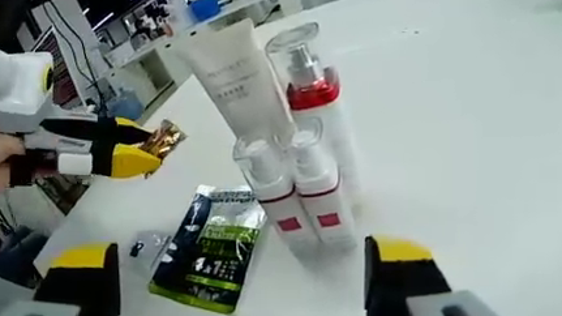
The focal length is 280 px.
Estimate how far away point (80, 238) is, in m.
0.394
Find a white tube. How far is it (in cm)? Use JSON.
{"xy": [227, 62], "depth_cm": 19.5}
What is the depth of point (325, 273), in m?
0.190
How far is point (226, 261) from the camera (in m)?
0.242
